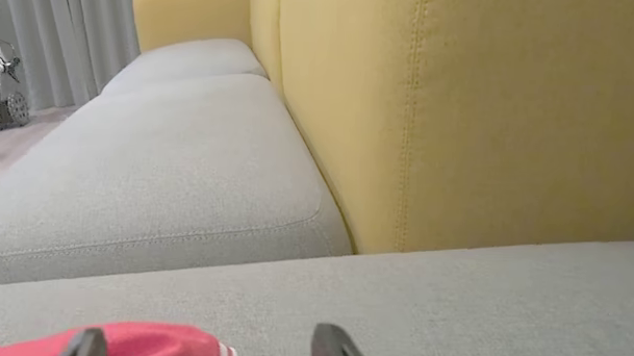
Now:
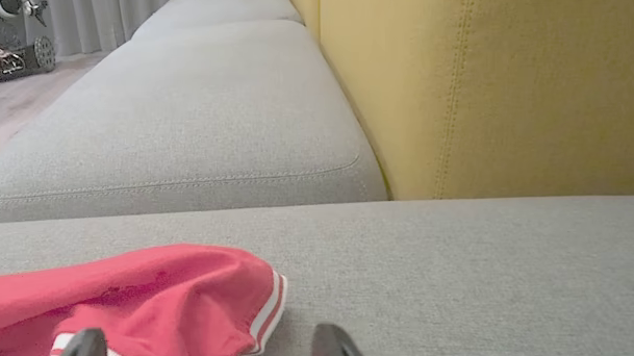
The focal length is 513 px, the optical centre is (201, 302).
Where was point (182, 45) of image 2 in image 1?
[148, 100]
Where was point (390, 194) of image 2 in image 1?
[353, 244]
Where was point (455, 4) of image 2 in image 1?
[402, 62]
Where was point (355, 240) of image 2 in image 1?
[312, 302]
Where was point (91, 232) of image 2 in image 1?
[44, 299]
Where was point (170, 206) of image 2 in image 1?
[132, 264]
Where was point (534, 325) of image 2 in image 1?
out of view
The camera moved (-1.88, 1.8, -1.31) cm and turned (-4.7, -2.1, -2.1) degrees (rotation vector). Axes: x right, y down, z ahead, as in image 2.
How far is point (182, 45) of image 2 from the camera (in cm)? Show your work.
Match in image 1: (148, 100)
Lens distortion: small
Without the rotation = (148, 100) rotated by (4.7, 2.1, 2.1) degrees = (174, 49)
Shift in x = 174 - 182 = -8 px, too small to triangulate
Depth by eye: about 117.2 cm
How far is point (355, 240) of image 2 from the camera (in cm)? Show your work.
Match in image 1: (312, 302)
Lens distortion: small
Without the rotation = (312, 302) rotated by (4.7, 2.1, 2.1) degrees = (333, 264)
Shift in y = 264 - 240 = 24 px
Pixels from centre = 264 - 302 = -38 px
Depth = (focal length * move down - pixels from centre * move ahead) / shift = (513 * 1.8 - (-38) * (-1.31)) / 24 = (923.4 - 49.78) / 24 = 873.62 / 24 = 36.4 cm
